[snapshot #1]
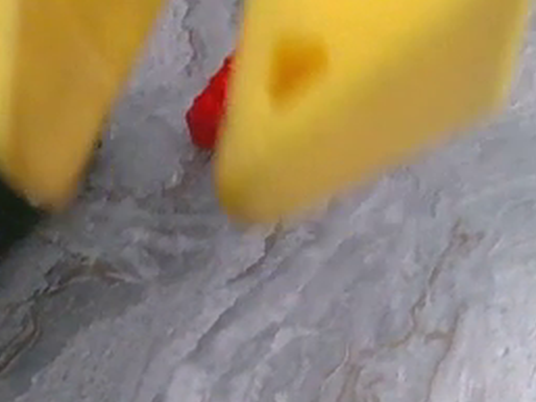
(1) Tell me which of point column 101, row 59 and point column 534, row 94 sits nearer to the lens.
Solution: point column 101, row 59
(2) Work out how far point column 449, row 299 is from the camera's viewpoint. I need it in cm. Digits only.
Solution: 31.6
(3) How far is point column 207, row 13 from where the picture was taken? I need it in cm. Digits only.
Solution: 50.6
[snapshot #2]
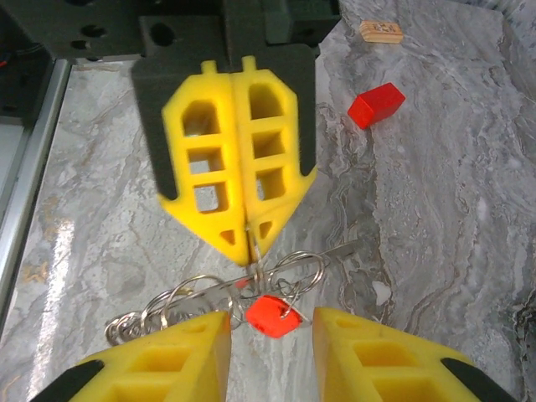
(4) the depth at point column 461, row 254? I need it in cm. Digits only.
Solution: 33.8
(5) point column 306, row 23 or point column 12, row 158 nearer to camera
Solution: point column 306, row 23
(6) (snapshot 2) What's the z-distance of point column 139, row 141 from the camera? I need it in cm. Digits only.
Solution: 30.9
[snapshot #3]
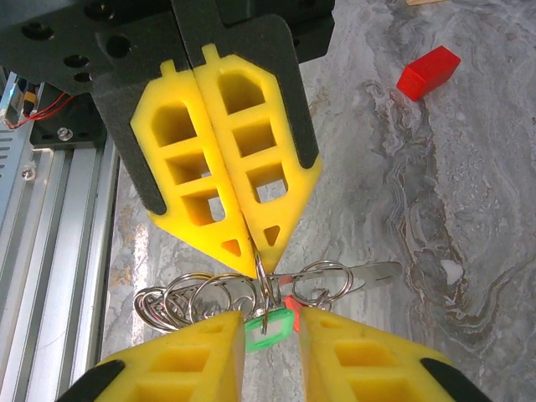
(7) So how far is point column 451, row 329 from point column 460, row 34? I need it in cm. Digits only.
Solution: 36.9
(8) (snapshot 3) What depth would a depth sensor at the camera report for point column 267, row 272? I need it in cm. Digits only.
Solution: 10.0
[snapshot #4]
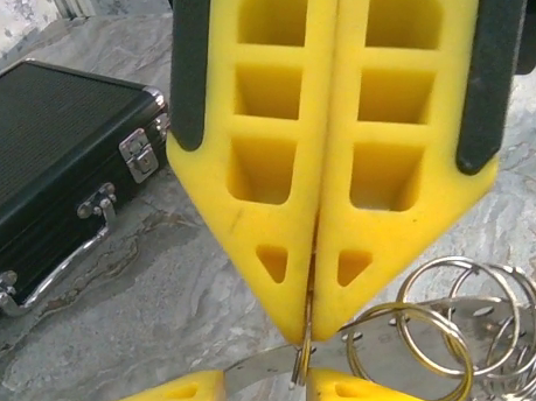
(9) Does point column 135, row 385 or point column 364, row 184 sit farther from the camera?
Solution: point column 135, row 385
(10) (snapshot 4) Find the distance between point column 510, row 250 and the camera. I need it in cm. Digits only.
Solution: 29.9
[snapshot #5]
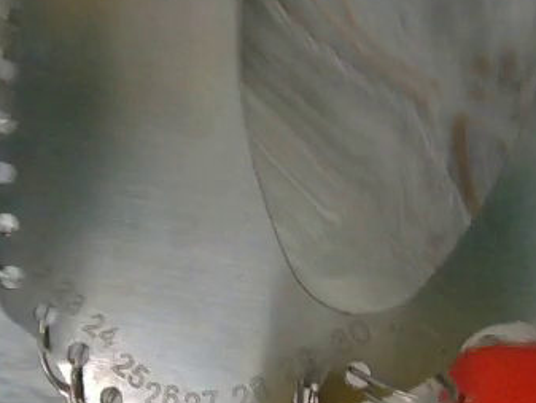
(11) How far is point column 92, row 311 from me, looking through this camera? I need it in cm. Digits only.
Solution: 12.8
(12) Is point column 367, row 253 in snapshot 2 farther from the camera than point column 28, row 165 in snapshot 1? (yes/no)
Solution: yes
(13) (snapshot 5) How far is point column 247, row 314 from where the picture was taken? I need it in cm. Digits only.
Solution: 12.8
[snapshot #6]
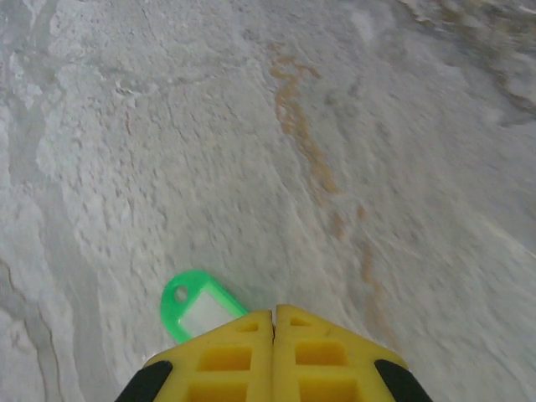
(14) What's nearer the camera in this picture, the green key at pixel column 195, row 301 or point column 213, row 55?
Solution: green key at pixel column 195, row 301
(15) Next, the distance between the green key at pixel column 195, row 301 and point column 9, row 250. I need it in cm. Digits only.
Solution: 7.6
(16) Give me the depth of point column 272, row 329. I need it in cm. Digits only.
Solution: 7.8
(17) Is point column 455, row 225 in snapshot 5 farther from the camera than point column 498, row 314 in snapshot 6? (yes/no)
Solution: yes
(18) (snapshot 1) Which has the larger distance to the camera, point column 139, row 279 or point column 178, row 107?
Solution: point column 178, row 107
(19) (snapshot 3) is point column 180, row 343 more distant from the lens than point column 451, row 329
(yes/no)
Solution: no
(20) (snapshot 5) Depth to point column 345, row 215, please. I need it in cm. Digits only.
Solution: 12.9
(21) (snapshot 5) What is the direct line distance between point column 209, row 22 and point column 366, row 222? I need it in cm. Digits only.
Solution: 5.1
